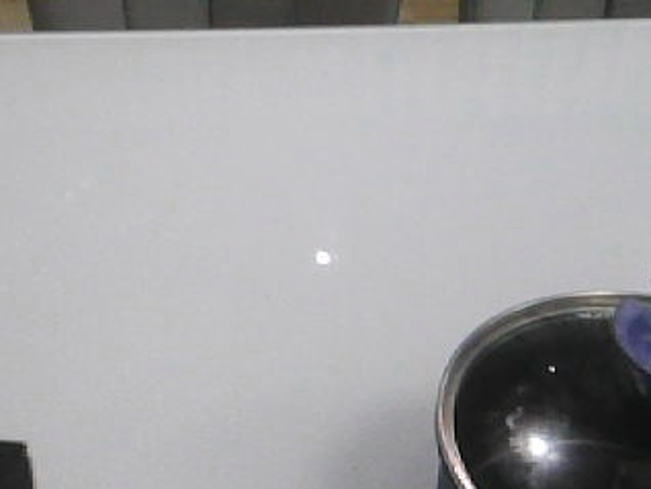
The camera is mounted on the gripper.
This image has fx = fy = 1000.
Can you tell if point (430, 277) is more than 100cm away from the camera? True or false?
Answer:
False
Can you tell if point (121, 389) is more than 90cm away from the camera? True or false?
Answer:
False
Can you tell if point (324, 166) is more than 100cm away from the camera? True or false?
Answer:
False
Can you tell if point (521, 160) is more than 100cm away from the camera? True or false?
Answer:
False
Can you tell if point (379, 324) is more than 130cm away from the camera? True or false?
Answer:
False
